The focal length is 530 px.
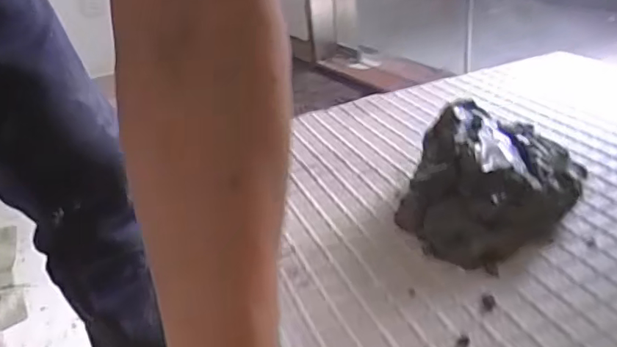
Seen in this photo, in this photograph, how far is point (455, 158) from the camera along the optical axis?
0.586 m

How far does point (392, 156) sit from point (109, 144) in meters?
0.416

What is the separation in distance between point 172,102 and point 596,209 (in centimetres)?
49.6

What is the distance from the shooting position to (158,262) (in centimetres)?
27.5

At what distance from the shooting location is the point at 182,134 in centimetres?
27.3

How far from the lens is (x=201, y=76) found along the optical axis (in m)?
0.269

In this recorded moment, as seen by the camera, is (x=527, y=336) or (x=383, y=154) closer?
(x=527, y=336)

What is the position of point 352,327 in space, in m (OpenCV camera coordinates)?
(0.040, 0.140, 0.484)

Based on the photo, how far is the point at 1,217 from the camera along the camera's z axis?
146.7 cm

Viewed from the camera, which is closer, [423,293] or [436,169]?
[423,293]

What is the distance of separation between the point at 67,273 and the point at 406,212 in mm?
386

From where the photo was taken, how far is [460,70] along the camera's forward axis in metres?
1.670

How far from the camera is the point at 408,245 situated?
1.905 feet

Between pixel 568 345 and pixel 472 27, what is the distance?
139.7 centimetres

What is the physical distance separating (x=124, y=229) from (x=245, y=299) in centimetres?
35.5

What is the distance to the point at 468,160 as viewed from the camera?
573mm

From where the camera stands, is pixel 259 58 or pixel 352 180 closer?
pixel 259 58

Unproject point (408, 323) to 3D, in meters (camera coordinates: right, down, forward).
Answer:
(0.091, 0.136, 0.482)

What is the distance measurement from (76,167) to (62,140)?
2.9 cm

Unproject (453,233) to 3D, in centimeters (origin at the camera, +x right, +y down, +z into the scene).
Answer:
(15.3, 6.3, 56.0)

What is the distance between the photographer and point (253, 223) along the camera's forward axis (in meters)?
0.269

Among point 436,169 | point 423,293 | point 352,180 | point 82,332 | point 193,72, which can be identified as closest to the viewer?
point 193,72

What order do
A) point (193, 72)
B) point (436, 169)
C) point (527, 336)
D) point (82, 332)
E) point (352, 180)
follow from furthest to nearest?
point (82, 332) → point (352, 180) → point (436, 169) → point (527, 336) → point (193, 72)
